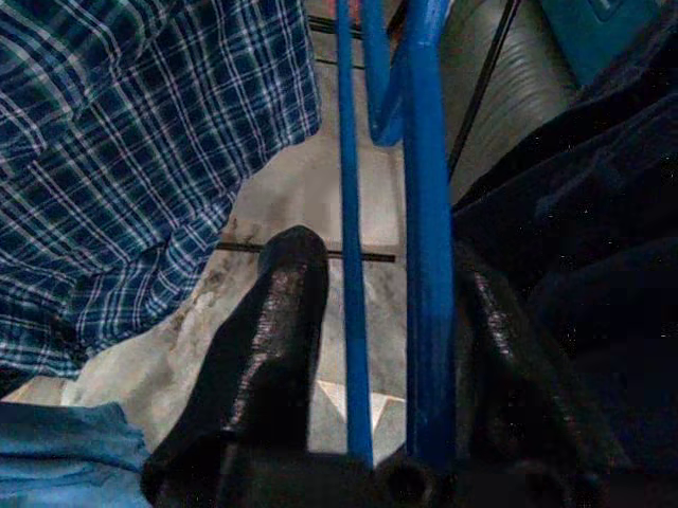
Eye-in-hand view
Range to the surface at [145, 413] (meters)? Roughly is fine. 0.74
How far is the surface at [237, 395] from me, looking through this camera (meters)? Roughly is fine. 0.06
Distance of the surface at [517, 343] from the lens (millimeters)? 65
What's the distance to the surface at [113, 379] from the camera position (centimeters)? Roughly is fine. 76
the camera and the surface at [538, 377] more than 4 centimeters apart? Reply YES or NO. YES.
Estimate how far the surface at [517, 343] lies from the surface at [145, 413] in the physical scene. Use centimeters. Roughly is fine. 82
